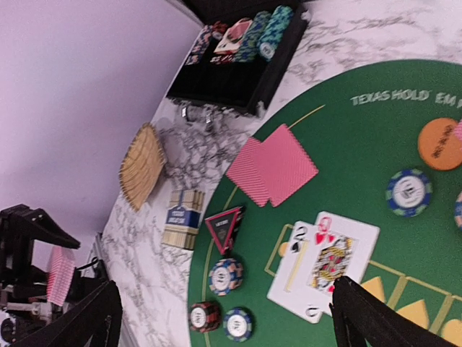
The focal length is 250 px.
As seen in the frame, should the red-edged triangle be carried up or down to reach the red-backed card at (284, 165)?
up
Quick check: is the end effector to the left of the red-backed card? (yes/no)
yes
